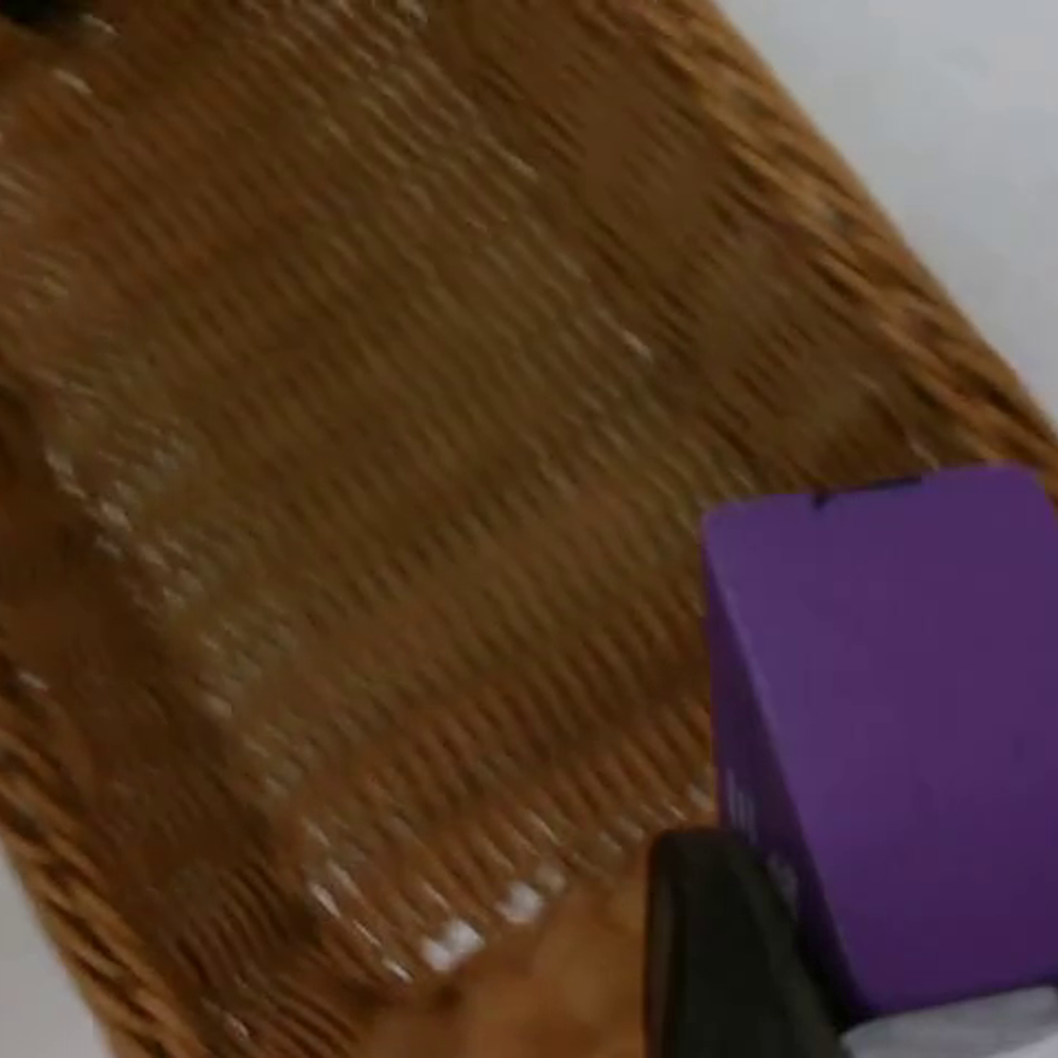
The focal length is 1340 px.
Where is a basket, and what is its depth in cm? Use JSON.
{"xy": [265, 384], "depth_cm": 36.9}
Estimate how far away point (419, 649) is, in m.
0.352
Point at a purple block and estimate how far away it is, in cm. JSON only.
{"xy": [911, 644], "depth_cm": 10.9}
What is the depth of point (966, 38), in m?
0.381
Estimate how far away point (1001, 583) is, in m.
0.111
